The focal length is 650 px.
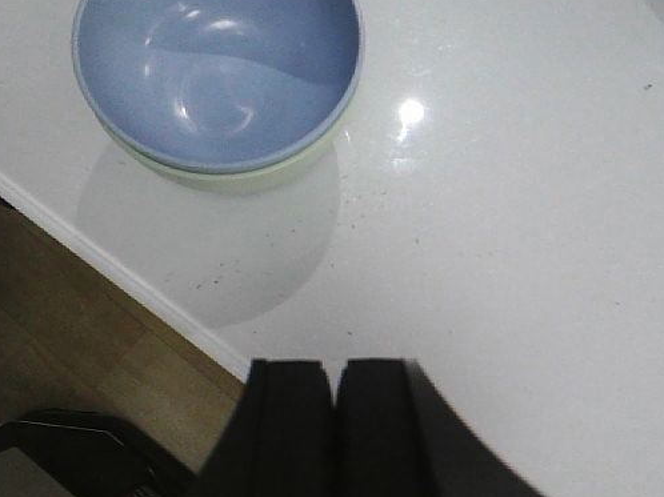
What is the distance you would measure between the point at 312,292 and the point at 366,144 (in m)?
0.092

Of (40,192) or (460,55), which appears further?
(460,55)

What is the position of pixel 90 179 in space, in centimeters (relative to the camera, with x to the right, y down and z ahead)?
(-13.3, -3.8, 36.0)

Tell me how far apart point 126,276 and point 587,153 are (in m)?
0.260

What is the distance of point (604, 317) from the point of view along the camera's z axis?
337mm

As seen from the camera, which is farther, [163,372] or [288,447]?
[163,372]

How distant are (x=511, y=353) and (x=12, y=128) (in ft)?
0.978

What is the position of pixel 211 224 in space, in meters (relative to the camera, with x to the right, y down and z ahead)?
(-0.065, -0.013, 0.352)

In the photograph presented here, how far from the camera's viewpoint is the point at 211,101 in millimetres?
358

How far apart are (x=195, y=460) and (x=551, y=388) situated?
33.42 inches

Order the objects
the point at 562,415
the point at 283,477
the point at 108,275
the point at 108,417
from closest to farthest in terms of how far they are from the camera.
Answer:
the point at 283,477 → the point at 562,415 → the point at 108,275 → the point at 108,417

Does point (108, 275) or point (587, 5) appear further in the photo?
point (587, 5)

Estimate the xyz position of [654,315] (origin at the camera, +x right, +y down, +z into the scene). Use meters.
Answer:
(0.163, 0.034, 0.338)

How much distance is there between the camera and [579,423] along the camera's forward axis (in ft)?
1.047

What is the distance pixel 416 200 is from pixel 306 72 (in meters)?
0.092

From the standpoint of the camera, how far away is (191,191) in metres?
0.358

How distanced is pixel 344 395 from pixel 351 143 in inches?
10.99

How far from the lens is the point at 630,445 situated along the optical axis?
0.316m

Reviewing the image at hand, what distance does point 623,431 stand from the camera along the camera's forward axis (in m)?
0.318

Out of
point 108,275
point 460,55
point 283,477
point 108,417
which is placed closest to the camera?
point 283,477

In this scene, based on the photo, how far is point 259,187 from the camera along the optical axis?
0.321 meters

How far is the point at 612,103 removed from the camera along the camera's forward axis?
0.382 meters

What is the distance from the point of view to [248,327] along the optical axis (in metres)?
0.333
